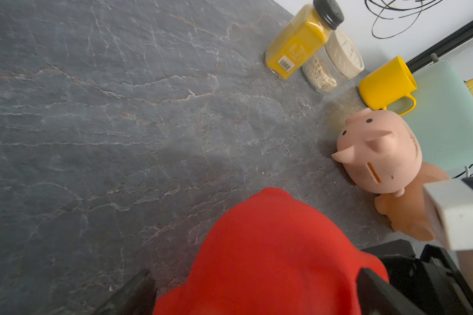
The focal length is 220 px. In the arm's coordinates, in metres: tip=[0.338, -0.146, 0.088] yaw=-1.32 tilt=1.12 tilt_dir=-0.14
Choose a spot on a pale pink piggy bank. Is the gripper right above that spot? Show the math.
Pale pink piggy bank: at (379, 152)
Going straight down, the gripper lands at: (181, 276)
Offset right in the picture ~ 0.208 m
Offset up in the picture ~ 0.131 m
Picture right, in the arm's axes = (cos(yaw), sin(yaw)) = (cos(-1.32), sin(-1.32)) = (0.248, -0.969)
Picture up, in the arm's axes = (-sin(yaw), cos(yaw)) = (0.969, 0.248)
Move = offset right * picture right + offset up * picture up = 0.208 * (0.248, -0.969) + 0.131 * (0.969, 0.248) = (0.179, -0.169) m
New position = tip + move = (0.338, -0.146) + (0.179, -0.169) = (0.517, -0.315) m
Distance to move = sqrt(0.179**2 + (-0.169)**2) = 0.246 m
Lined up (within 0.02 m)? 0.246 >= 0.02, so no
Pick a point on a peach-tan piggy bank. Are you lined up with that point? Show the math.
Peach-tan piggy bank: at (405, 210)
Going straight down, the gripper lands at: (181, 276)
Offset right in the picture ~ 0.308 m
Offset up in the picture ~ 0.083 m
Picture right, in the arm's axes = (cos(yaw), sin(yaw)) = (cos(-1.32), sin(-1.32)) = (0.248, -0.969)
Picture up, in the arm's axes = (-sin(yaw), cos(yaw)) = (0.969, 0.248)
Move = offset right * picture right + offset up * picture up = 0.308 * (0.248, -0.969) + 0.083 * (0.969, 0.248) = (0.157, -0.278) m
New position = tip + move = (0.338, -0.146) + (0.157, -0.278) = (0.495, -0.424) m
Distance to move = sqrt(0.157**2 + (-0.278)**2) = 0.319 m
Lined up (within 0.02 m)? 0.319 >= 0.02, so no
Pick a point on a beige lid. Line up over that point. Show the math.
Beige lid: at (340, 47)
Going straight down, the gripper lands at: (181, 276)
Offset right in the picture ~ 0.169 m
Offset up in the picture ~ 0.284 m
Picture right, in the arm's axes = (cos(yaw), sin(yaw)) = (cos(-1.32), sin(-1.32)) = (0.248, -0.969)
Picture up, in the arm's axes = (-sin(yaw), cos(yaw)) = (0.969, 0.248)
Move = offset right * picture right + offset up * picture up = 0.169 * (0.248, -0.969) + 0.284 * (0.969, 0.248) = (0.317, -0.093) m
New position = tip + move = (0.338, -0.146) + (0.317, -0.093) = (0.655, -0.239) m
Distance to move = sqrt(0.317**2 + (-0.093)**2) = 0.330 m
Lined up before the move (within 0.02 m)? 0.330 >= 0.02, so no
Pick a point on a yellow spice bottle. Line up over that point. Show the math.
Yellow spice bottle: at (305, 34)
Going straight down, the gripper lands at: (181, 276)
Offset right in the picture ~ 0.089 m
Offset up in the picture ~ 0.249 m
Picture right, in the arm's axes = (cos(yaw), sin(yaw)) = (cos(-1.32), sin(-1.32)) = (0.248, -0.969)
Picture up, in the arm's axes = (-sin(yaw), cos(yaw)) = (0.969, 0.248)
Move = offset right * picture right + offset up * picture up = 0.089 * (0.248, -0.969) + 0.249 * (0.969, 0.248) = (0.263, -0.024) m
New position = tip + move = (0.338, -0.146) + (0.263, -0.024) = (0.601, -0.170) m
Distance to move = sqrt(0.263**2 + (-0.024)**2) = 0.264 m
Lined up before the move (within 0.02 m)? 0.264 >= 0.02, so no
